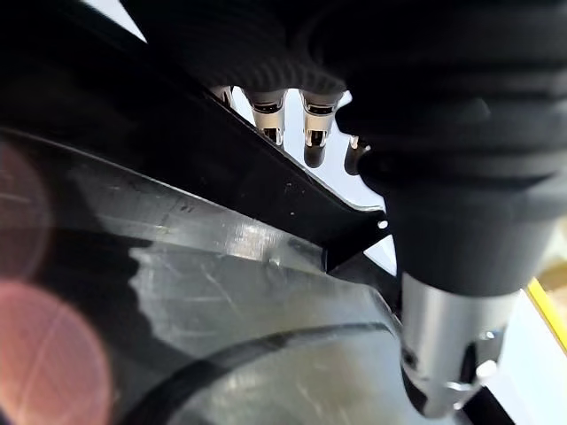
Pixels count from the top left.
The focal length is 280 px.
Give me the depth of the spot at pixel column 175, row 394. 8.8 centimetres.
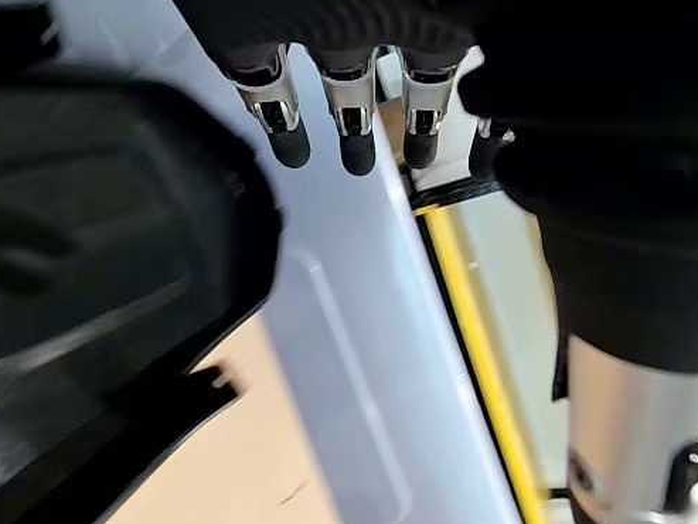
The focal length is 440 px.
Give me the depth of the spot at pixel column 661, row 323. 5.9 centimetres.
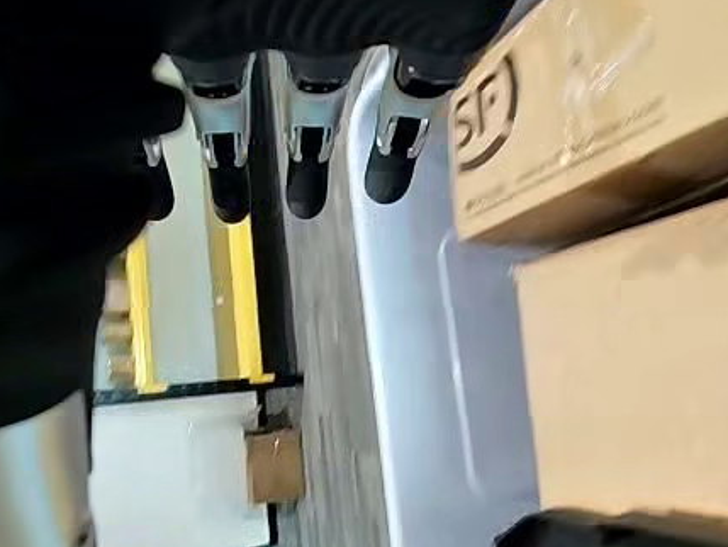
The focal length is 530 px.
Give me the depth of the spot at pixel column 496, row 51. 41.3 centimetres.
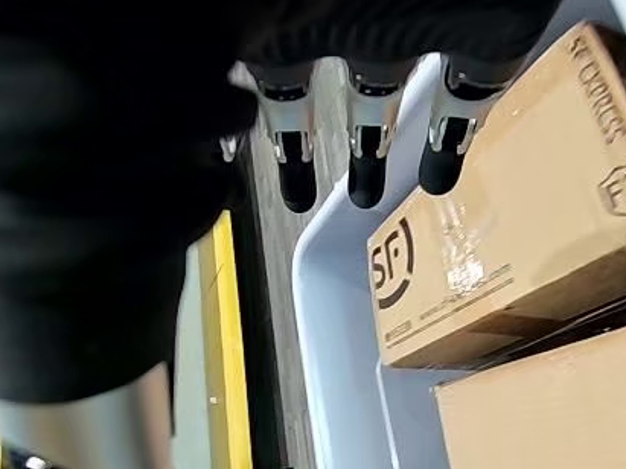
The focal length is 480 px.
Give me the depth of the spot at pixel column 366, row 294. 50.7 centimetres.
